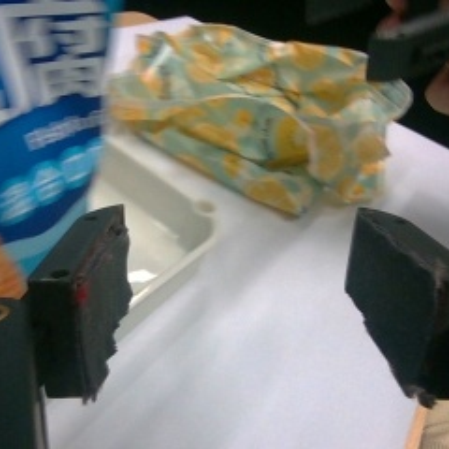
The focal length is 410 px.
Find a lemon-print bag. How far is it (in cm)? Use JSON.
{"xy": [264, 109], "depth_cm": 31.6}
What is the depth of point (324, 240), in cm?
32.9
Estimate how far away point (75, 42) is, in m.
0.140
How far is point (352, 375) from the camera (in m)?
0.243
